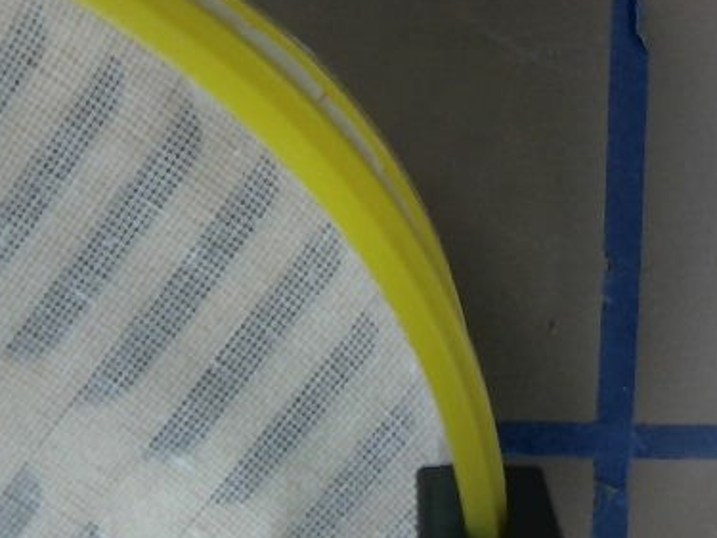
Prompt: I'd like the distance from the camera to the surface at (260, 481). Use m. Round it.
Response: 0.17 m

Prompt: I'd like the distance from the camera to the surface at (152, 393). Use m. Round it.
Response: 0.17 m

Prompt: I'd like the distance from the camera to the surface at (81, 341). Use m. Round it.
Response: 0.17 m

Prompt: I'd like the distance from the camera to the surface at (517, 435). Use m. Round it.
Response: 0.24 m

